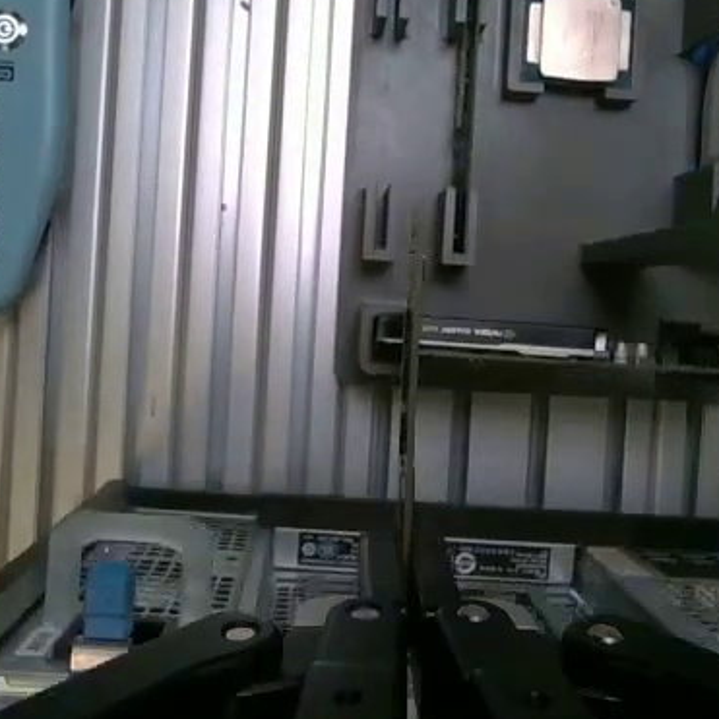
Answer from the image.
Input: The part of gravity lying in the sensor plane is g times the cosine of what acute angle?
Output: 85°
